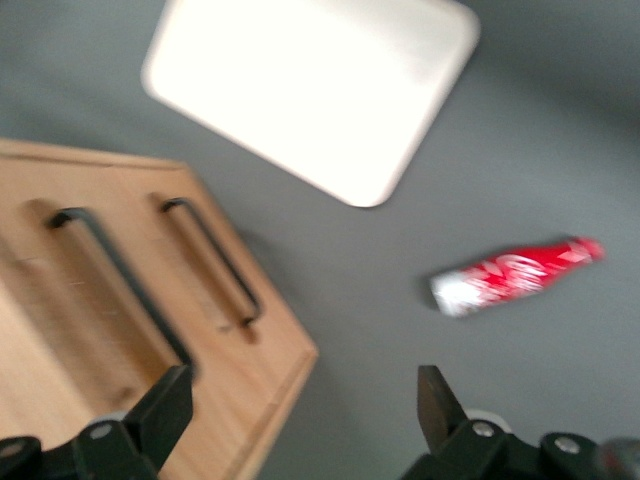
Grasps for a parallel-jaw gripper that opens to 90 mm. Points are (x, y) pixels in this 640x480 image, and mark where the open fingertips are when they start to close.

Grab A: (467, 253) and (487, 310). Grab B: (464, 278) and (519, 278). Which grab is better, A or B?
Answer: A

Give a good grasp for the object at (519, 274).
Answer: [[506, 246], [523, 293]]

